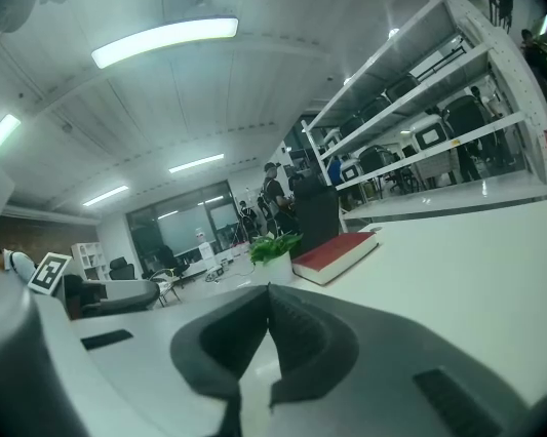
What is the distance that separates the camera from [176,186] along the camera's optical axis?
460.4 centimetres

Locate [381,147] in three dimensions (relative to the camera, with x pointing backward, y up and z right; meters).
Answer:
(-1.373, 0.727, 1.130)

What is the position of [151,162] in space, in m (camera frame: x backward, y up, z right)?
(-2.967, 1.310, -2.876)

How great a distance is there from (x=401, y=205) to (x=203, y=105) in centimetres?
318.6

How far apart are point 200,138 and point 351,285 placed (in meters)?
3.747

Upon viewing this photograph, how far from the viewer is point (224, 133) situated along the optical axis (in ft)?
10.569

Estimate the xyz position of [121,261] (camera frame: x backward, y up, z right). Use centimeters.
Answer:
(-239.3, -93.3, -313.9)

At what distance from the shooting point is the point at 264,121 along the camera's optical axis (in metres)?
3.326

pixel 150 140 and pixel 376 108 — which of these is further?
pixel 150 140

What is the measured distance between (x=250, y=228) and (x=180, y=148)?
302.0 cm

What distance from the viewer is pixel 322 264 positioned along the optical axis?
0.448m

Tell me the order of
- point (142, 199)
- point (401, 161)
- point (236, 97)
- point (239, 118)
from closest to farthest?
point (401, 161), point (236, 97), point (239, 118), point (142, 199)

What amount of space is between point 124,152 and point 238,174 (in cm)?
365.5

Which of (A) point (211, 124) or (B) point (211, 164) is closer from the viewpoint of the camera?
(A) point (211, 124)

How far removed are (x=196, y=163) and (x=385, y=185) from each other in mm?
5660

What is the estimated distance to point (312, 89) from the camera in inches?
104.62

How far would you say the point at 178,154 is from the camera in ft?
10.478

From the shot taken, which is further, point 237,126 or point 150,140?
point 237,126

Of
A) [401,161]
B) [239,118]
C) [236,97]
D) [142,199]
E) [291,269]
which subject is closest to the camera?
[291,269]

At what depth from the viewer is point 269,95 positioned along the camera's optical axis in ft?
8.197

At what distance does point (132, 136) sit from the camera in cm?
194.4

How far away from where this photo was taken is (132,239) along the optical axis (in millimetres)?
4101

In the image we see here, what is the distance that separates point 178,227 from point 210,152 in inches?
106.71
